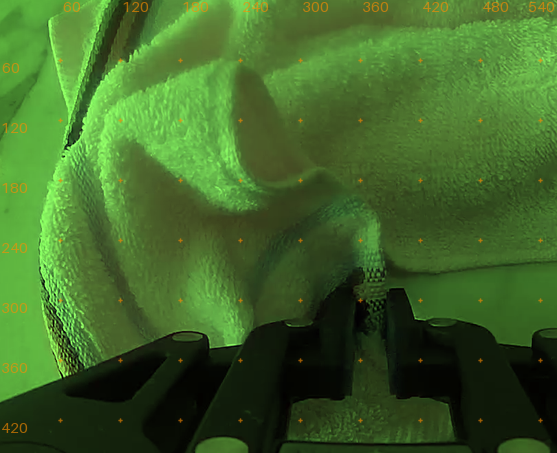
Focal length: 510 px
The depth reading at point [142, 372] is 9.3 centimeters.
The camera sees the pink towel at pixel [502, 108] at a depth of 14.0 centimeters.
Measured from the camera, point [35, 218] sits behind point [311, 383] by 8.8 centimeters.
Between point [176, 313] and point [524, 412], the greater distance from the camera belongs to point [176, 313].
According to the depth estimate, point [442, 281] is 15.2 centimeters from the camera.
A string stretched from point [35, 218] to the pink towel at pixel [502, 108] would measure 17.1 centimeters.
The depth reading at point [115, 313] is 12.8 centimeters.
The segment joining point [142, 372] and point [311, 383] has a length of 3.3 centimeters.
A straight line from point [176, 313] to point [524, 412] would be 8.8 centimeters long.
